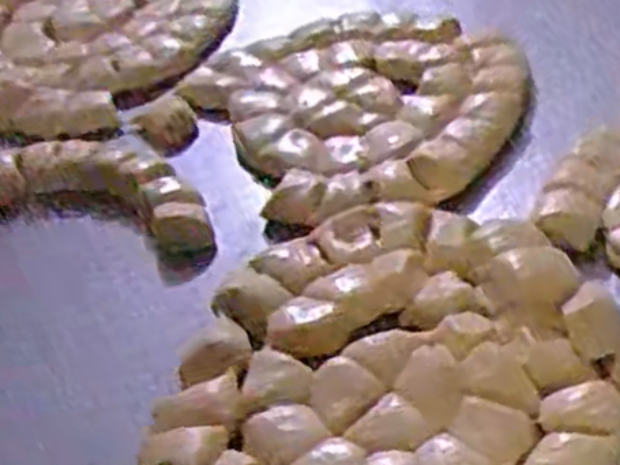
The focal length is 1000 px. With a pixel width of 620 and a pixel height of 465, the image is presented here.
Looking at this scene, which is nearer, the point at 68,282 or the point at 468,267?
the point at 468,267

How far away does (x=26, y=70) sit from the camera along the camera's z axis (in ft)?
3.421

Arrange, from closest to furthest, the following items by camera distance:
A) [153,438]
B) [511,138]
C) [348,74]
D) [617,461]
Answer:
[617,461], [153,438], [511,138], [348,74]

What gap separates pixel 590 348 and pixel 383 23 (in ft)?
1.482

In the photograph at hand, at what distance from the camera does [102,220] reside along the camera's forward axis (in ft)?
2.587

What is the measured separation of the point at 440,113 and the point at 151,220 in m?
0.245

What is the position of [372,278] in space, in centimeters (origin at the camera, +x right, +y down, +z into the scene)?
(4.2, 3.1, 66.3)

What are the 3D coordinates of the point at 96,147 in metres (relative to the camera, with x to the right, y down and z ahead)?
(-0.189, -0.074, 0.903)

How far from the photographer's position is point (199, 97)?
94.8cm

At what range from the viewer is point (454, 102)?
81.2 cm

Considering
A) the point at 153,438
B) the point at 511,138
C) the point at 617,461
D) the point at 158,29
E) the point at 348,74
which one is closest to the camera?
the point at 617,461

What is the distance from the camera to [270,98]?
2.988 ft

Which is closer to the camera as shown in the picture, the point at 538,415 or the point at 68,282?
the point at 538,415

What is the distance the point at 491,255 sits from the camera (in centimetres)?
63.0

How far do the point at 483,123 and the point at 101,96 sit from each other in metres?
0.348

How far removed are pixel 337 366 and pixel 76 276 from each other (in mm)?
266

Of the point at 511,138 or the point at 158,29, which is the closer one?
the point at 511,138

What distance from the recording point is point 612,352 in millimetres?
564

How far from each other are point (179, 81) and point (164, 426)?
17.44 inches

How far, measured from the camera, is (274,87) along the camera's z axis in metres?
0.901

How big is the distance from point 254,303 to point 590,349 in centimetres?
22.5

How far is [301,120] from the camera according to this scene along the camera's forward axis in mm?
835

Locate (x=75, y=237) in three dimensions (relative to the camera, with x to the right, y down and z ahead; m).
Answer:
(-0.182, 0.005, 0.792)
